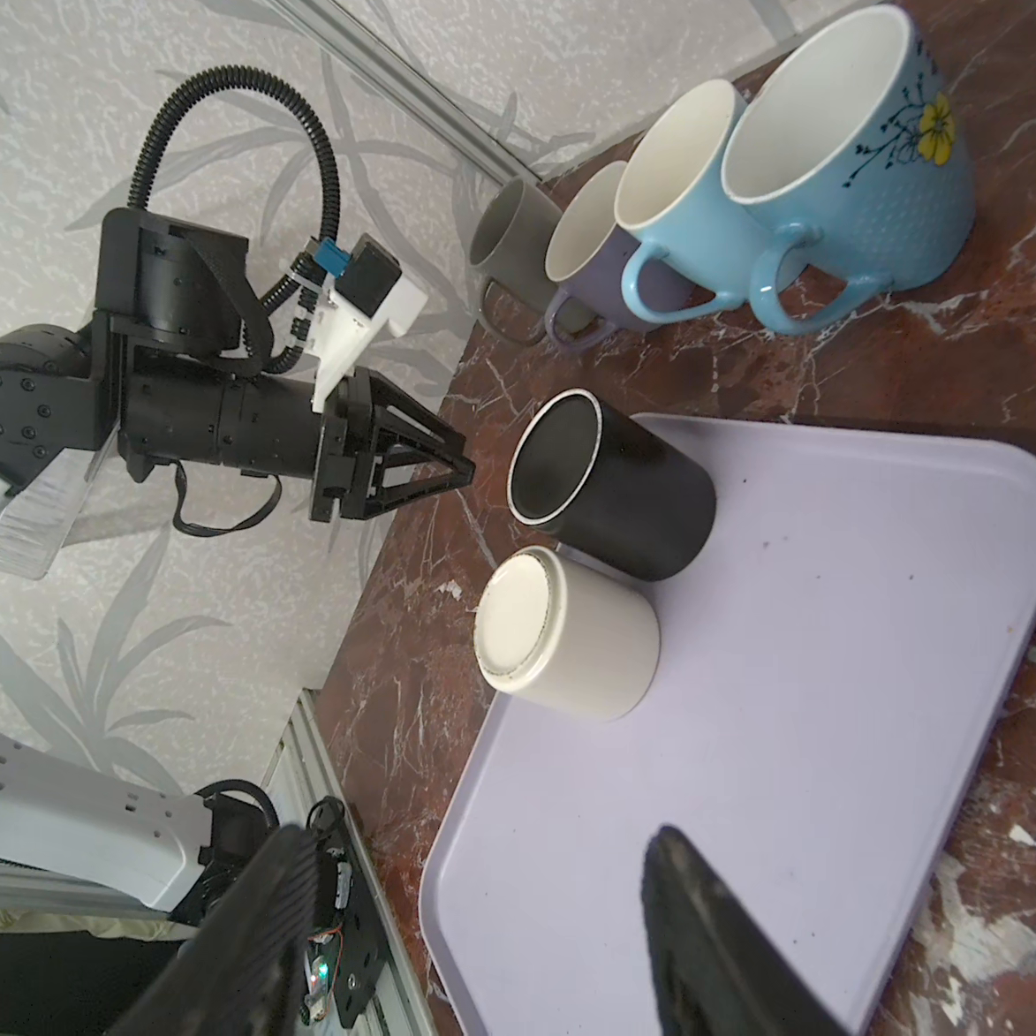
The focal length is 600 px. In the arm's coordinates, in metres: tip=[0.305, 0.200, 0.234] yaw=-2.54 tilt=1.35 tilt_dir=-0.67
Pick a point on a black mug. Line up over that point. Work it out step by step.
Black mug: pixel (606, 486)
Going straight down, the gripper lands at: (1012, 961)
Error right in the image ~ -0.055 m
Error up in the image ~ 0.194 m
Image right, in the arm's axes = (cos(yaw), sin(yaw)) = (cos(-2.54), sin(-2.54)) = (-0.824, -0.566)
Image up, in the arm's axes = (-sin(yaw), cos(yaw)) = (0.566, -0.824)
Move = error right * image right + error up * image up = -0.055 * (-0.824, -0.566) + 0.194 * (0.566, -0.824) = (0.155, -0.129) m
Goal = tip + move = (0.305, 0.200) + (0.155, -0.129) = (0.460, 0.071) m
Length of the move = sqrt(0.155**2 + (-0.129)**2) = 0.202 m
Lined up before moving (within 0.02 m)? 0.202 >= 0.02, so no
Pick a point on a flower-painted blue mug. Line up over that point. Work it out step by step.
Flower-painted blue mug: pixel (847, 165)
Going straight down, the gripper lands at: (1012, 961)
Error right in the image ~ 0.103 m (measured in the arm's xy plane; from this camera angle, the point appears left of the landing spot)
Error up in the image ~ 0.233 m
Image right, in the arm's axes = (cos(yaw), sin(yaw)) = (cos(-2.54), sin(-2.54)) = (-0.824, -0.566)
Image up, in the arm's axes = (-sin(yaw), cos(yaw)) = (0.566, -0.824)
Move = error right * image right + error up * image up = 0.103 * (-0.824, -0.566) + 0.233 * (0.566, -0.824) = (0.047, -0.250) m
Goal = tip + move = (0.305, 0.200) + (0.047, -0.250) = (0.352, -0.050) m
Length of the move = sqrt(0.047**2 + (-0.250)**2) = 0.254 m
Lined up before moving (within 0.02 m)? 0.254 >= 0.02, so no
